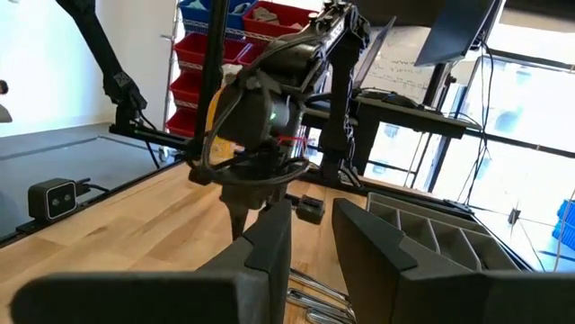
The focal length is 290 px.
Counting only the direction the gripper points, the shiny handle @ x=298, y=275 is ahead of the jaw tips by 0.216 m.
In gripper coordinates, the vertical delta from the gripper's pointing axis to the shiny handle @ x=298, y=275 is 0.222 m down.
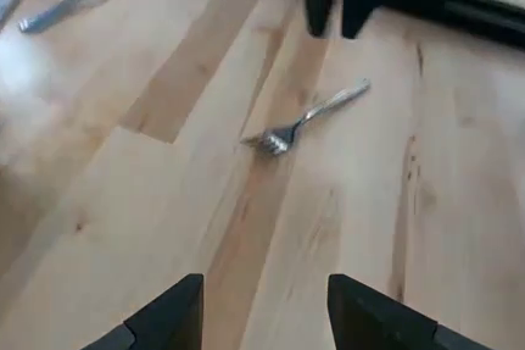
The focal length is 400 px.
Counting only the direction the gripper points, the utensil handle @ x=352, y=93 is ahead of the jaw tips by 0.278 m.
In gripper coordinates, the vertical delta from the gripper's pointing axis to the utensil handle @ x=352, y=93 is 0.044 m up.
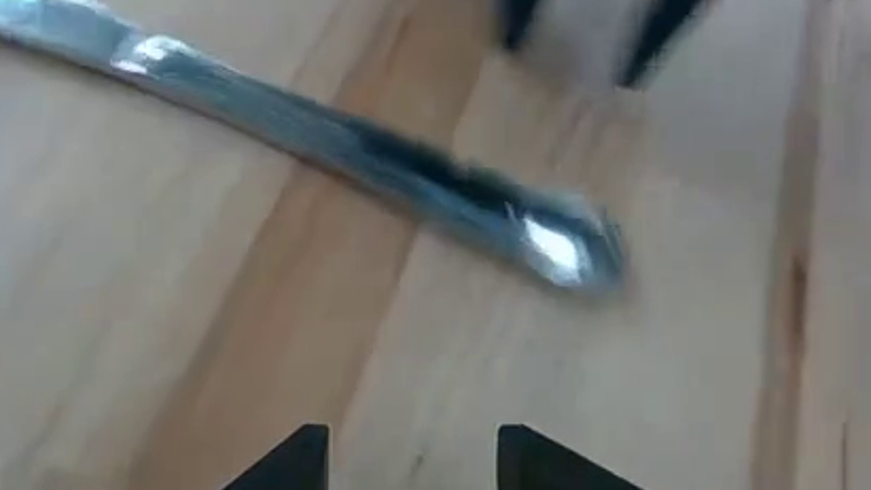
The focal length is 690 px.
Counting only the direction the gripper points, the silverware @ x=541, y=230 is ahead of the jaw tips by 0.051 m.
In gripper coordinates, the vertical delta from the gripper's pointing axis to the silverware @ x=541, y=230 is 0.026 m up.
